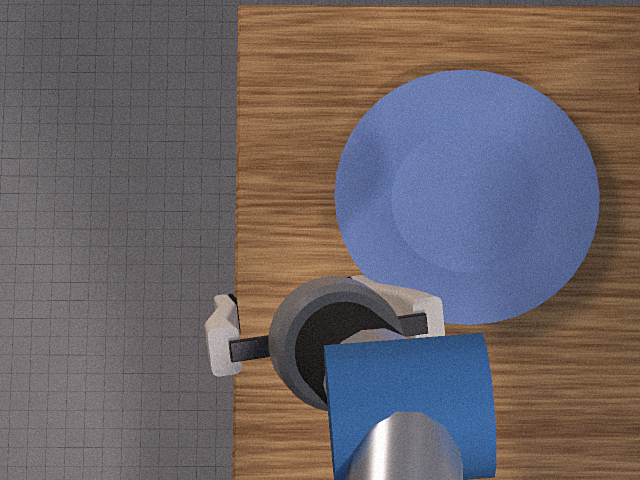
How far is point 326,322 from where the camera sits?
1.111m

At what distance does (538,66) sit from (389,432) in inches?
21.44

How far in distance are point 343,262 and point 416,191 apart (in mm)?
69

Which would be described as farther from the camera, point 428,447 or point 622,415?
point 622,415

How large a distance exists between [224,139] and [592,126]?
747 mm

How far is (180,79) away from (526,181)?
0.784 m

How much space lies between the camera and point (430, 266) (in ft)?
4.637

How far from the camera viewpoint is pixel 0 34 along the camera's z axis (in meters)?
2.163

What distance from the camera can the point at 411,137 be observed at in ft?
4.706

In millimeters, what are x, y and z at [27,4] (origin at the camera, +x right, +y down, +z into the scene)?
(-299, -240, 2172)

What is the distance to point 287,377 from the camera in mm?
1148

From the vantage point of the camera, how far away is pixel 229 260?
210.3 centimetres

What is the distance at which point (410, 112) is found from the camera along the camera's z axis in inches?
56.44

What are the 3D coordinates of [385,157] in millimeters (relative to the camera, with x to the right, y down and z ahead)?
(44, -55, 1428)

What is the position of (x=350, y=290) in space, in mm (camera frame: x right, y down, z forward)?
(16, 27, 1147)

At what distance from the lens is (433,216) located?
142.3 centimetres

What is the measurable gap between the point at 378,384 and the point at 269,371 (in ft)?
1.412

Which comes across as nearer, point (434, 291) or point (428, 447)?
point (428, 447)

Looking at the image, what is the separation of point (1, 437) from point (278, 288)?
720 mm

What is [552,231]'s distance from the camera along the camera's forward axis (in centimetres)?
141.5

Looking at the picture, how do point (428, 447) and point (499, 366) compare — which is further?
point (499, 366)
